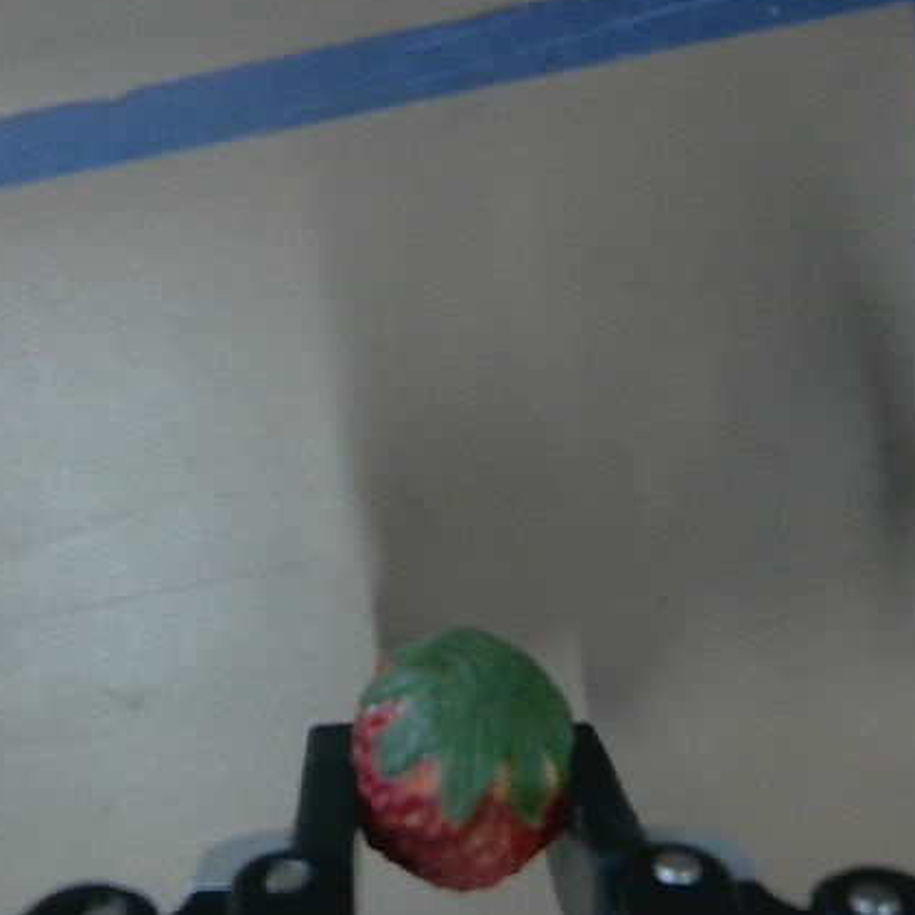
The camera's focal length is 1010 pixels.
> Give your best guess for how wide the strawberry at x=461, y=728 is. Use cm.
Probably around 2.8 centimeters.
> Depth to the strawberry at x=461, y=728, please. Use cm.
It's 12.6 centimeters away.
